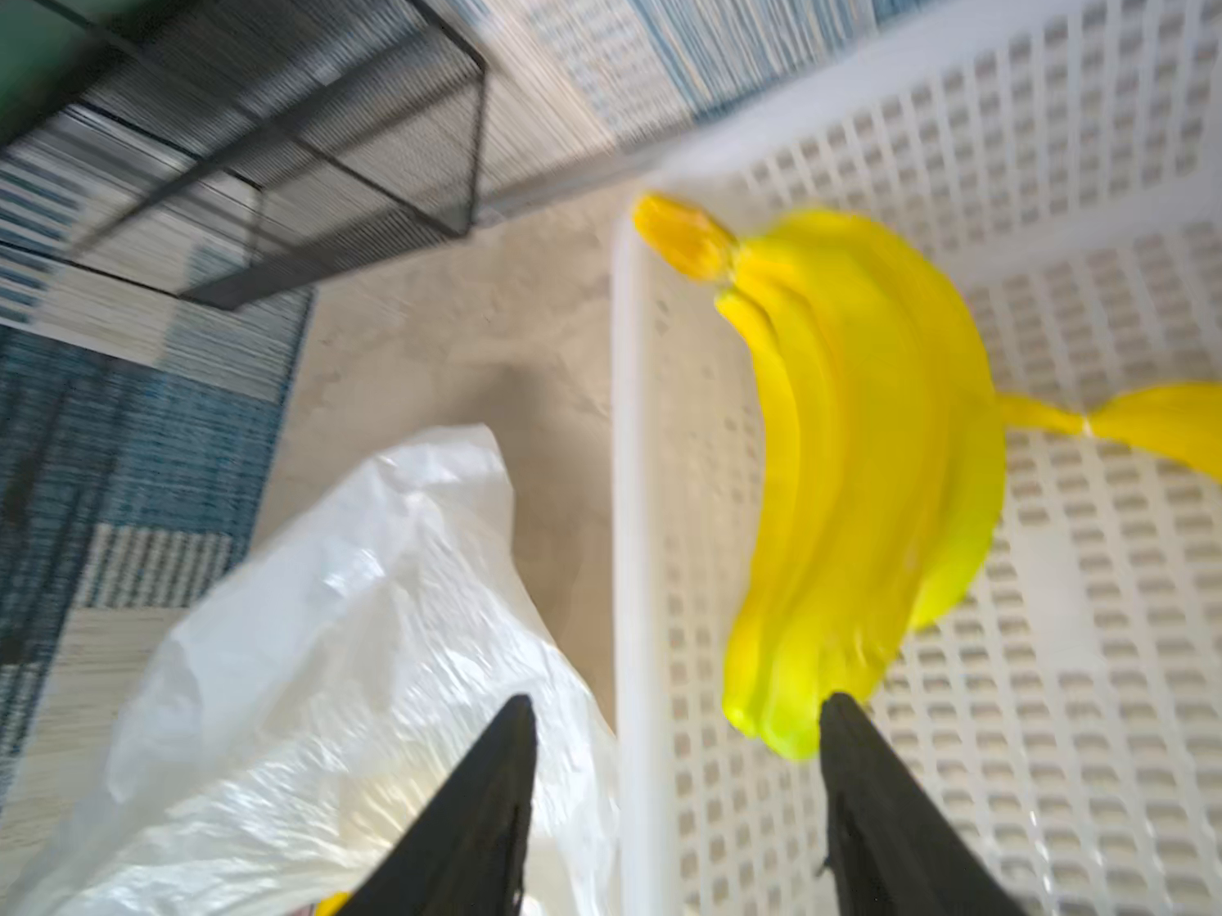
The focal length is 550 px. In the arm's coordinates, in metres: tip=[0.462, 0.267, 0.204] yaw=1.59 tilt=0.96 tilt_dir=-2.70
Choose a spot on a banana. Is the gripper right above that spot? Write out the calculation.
Banana: pixel (854, 324)
Where the gripper would land: (804, 710)
Error right in the image ≈ 0.022 m
Error up in the image ≈ 0.111 m
Image right, in the arm's axes = (cos(yaw), sin(yaw)) = (cos(1.59), sin(1.59)) = (-0.019, 1.000)
Image up, in the arm's axes = (-sin(yaw), cos(yaw)) = (-1.000, -0.019)
Move = error right × image right + error up × image up = 0.022 × (-0.019, 1.000) + 0.111 × (-1.000, -0.019) = (-0.111, 0.020) m
New position = tip + move = (0.462, 0.267) + (-0.111, 0.020) = (0.351, 0.287) m
Length of the move = √((-0.111)² + 0.020²) = 0.113 m
Lined up (within 0.02 m)? 0.113 ≥ 0.02, so no
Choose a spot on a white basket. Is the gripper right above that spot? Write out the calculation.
White basket: pixel (1165, 136)
Where the gripper would land: (804, 710)
Error right in the image ≈ 0.134 m
Error up in the image ≈ 0.185 m
Image right, in the arm's axes = (cos(yaw), sin(yaw)) = (cos(1.59), sin(1.59)) = (-0.019, 1.000)
Image up, in the arm's axes = (-sin(yaw), cos(yaw)) = (-1.000, -0.019)
Move = error right × image right + error up × image up = 0.134 × (-0.019, 1.000) + 0.185 × (-1.000, -0.019) = (-0.188, 0.130) m
New position = tip + move = (0.462, 0.267) + (-0.188, 0.130) = (0.274, 0.397) m
Length of the move = √((-0.188)² + 0.130²) = 0.229 m
Lined up (within 0.02 m)? 0.229 ≥ 0.02, so no
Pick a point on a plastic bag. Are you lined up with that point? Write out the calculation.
Plastic bag: pixel (324, 685)
Where the gripper would land: (804, 710)
Error right in the image ≈ -0.209 m
Error up in the image ≈ 0.001 m
Image right, in the arm's axes = (cos(yaw), sin(yaw)) = (cos(1.59), sin(1.59)) = (-0.019, 1.000)
Image up, in the arm's axes = (-sin(yaw), cos(yaw)) = (-1.000, -0.019)
Move = error right × image right + error up × image up = -0.209 × (-0.019, 1.000) + 0.001 × (-1.000, -0.019) = (0.003, -0.209) m
New position = tip + move = (0.462, 0.267) + (0.003, -0.209) = (0.465, 0.058) m
Length of the move = √(0.003² + (-0.209)²) = 0.209 m
Lined up (within 0.02 m)? 0.209 ≥ 0.02, so no
